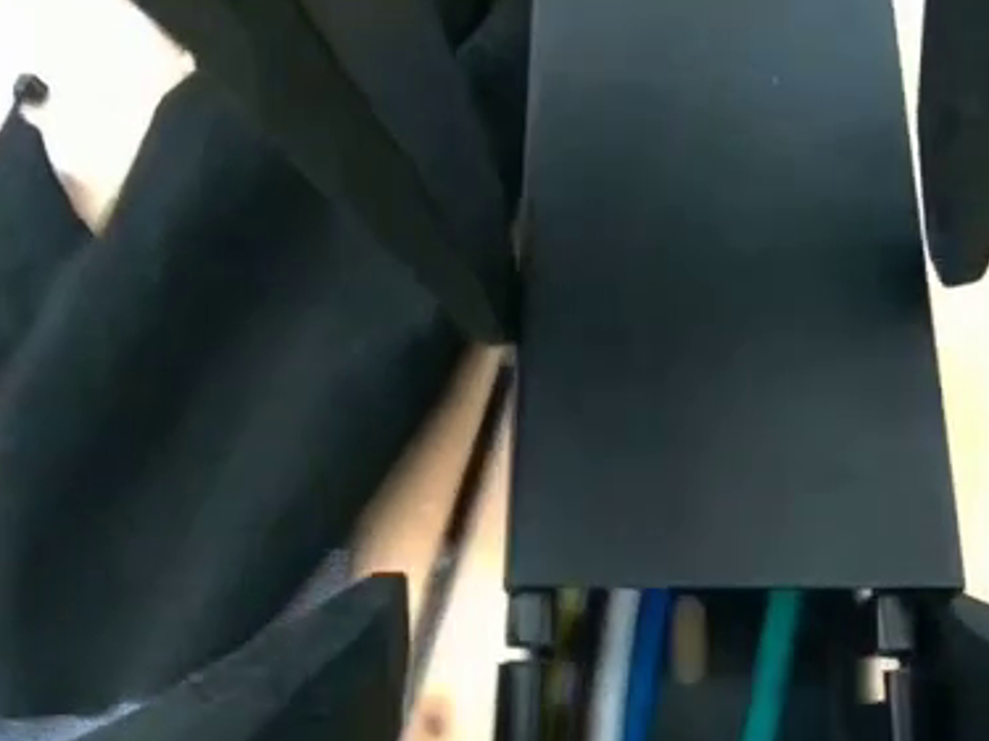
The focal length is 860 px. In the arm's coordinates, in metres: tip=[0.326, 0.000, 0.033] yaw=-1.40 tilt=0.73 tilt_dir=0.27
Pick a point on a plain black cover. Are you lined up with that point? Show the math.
Plain black cover: at (731, 449)
Where the gripper would land if lowered vertically: (668, 620)
Error right in the picture ≈ 0.009 m
Error up in the picture ≈ 0.015 m
Picture right, in the arm's axes = (cos(yaw), sin(yaw)) = (cos(-1.40), sin(-1.40)) = (0.170, -0.985)
Picture up, in the arm's axes = (-sin(yaw), cos(yaw)) = (0.985, 0.170)
Move = error right × picture right + error up × picture up = 0.009 × (0.170, -0.985) + 0.015 × (0.985, 0.170) = (0.016, -0.006) m
New position = tip + move = (0.326, 0.000) + (0.016, -0.006) = (0.342, -0.006) m
Length of the move = √(0.016² + (-0.006)²) = 0.017 m
Lined up (within 0.02 m)? 0.017 < 0.02, so yes
